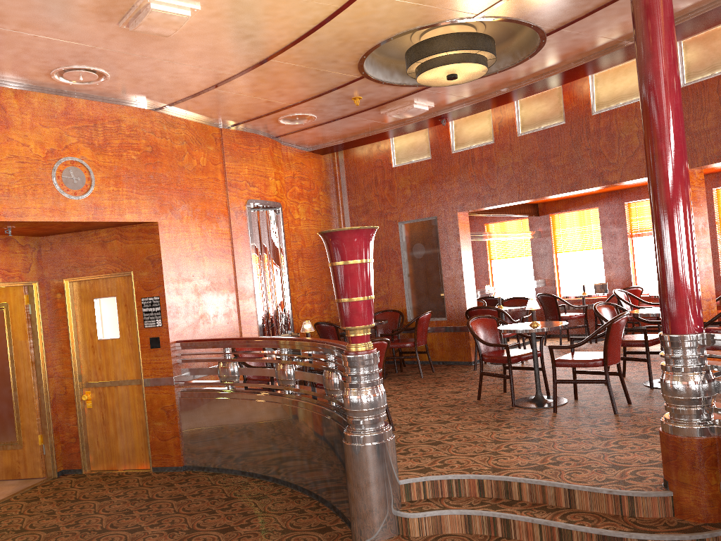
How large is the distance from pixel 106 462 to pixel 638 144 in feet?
20.9

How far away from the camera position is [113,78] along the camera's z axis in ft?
17.4

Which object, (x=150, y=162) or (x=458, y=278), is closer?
(x=150, y=162)

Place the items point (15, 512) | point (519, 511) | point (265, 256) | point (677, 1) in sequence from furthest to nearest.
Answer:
point (265, 256) → point (15, 512) → point (677, 1) → point (519, 511)

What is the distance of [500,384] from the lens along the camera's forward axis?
22.3 ft

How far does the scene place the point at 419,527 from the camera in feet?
12.3

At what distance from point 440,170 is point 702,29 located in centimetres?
367

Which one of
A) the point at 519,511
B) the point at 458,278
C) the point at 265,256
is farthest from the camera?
the point at 458,278

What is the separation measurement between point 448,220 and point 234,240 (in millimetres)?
2975

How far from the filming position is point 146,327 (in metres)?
6.15

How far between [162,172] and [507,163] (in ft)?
13.5

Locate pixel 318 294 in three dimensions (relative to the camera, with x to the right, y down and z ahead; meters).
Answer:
(-0.59, 0.21, 8.74)

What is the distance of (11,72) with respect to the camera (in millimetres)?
4946

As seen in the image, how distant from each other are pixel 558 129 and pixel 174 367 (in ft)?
16.3

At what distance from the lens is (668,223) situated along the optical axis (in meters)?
3.33

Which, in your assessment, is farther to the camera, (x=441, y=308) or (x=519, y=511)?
(x=441, y=308)

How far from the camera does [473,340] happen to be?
8.42 m

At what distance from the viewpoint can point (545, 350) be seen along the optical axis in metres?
9.05

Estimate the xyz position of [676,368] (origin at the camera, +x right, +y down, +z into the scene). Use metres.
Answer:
(1.69, 0.48, 3.33)

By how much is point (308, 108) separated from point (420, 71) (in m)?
1.73

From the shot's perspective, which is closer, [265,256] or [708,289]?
[708,289]

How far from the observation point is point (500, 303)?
839 centimetres

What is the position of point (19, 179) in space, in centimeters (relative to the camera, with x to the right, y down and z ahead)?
(-282, -82, 516)
